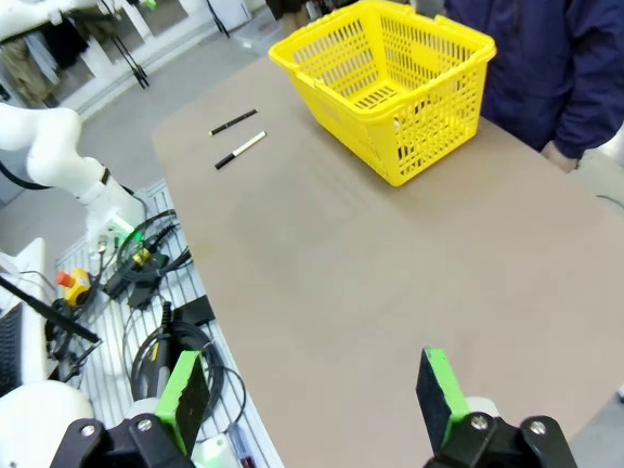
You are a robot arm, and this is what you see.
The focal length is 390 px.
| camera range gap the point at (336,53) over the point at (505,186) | 17 centimeters. |
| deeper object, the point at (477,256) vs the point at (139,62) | The point at (139,62). |
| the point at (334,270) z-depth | 59 centimeters. |
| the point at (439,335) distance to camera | 48 centimeters. |
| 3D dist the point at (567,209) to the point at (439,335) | 28 centimeters. |
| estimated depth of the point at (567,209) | 51 centimeters. |
